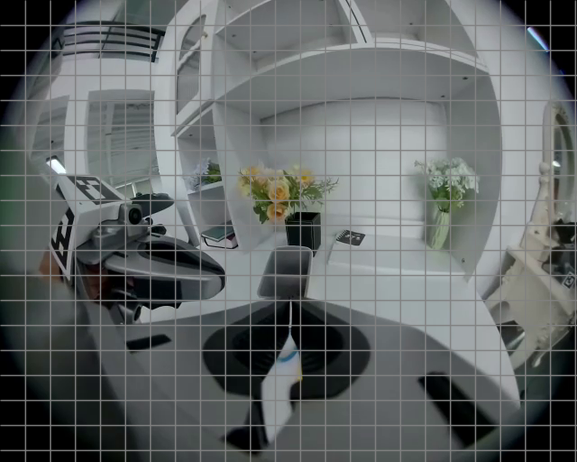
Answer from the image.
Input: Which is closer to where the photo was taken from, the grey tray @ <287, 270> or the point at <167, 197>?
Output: grey tray @ <287, 270>
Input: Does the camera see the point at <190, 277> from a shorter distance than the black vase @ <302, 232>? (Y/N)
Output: Y
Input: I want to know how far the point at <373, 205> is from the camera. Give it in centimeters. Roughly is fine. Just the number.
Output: 45
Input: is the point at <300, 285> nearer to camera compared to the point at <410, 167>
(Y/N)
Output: Y
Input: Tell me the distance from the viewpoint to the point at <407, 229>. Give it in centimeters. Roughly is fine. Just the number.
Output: 41
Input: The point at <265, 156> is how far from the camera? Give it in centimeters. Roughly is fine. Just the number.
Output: 54
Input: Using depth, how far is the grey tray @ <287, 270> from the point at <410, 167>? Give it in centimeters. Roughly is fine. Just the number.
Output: 51
